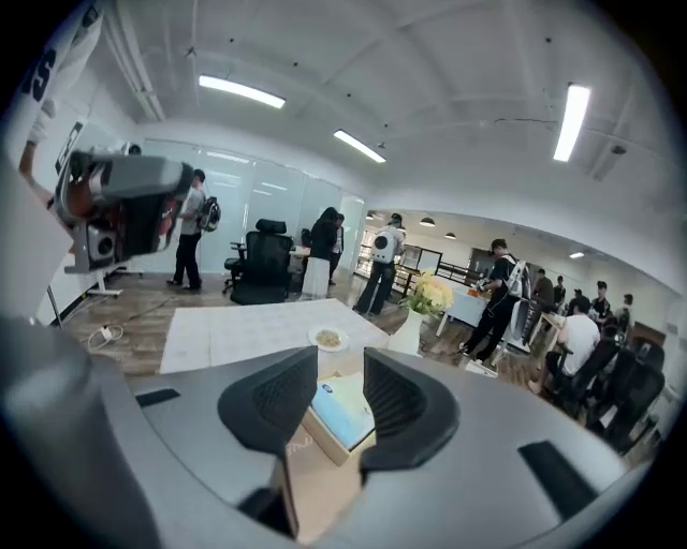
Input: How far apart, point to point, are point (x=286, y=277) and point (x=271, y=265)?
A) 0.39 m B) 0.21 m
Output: B
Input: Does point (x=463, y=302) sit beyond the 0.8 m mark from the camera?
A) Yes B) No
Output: A
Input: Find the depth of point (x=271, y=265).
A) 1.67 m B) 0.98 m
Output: A
